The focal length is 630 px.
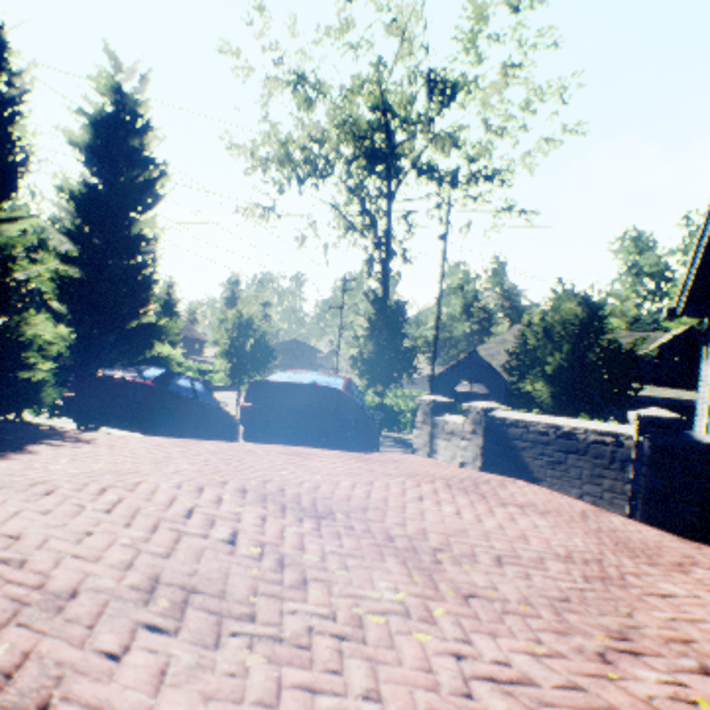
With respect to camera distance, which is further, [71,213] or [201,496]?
[71,213]

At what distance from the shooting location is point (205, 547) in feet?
13.0

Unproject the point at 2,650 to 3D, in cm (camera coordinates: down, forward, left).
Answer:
(122, 239, 146)

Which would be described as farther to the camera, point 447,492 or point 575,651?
point 447,492

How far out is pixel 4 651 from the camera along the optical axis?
2.38 metres

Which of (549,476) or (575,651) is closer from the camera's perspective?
(575,651)

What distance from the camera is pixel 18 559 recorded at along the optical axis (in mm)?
3332

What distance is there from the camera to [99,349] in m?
18.6

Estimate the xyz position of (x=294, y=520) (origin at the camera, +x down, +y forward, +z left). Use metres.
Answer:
(1.32, 4.86, 0.50)

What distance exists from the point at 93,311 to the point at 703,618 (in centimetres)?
1895

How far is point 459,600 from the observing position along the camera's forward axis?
12.2ft

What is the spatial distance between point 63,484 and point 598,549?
177 inches

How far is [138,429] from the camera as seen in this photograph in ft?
41.5

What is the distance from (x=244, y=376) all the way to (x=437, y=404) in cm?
2552

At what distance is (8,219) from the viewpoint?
14.7 m

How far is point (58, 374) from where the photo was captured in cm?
1872

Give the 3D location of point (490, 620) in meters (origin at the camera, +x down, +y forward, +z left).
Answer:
(1.50, 3.51, -0.74)

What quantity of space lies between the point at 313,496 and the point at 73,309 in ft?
54.0

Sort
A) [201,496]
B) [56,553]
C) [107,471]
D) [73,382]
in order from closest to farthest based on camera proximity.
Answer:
[56,553] < [201,496] < [107,471] < [73,382]

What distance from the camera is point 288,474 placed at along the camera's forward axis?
6611 millimetres

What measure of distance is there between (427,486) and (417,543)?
2063mm

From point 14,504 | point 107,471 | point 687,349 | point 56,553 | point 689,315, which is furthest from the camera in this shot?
point 687,349

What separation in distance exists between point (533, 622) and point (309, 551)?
4.78 feet
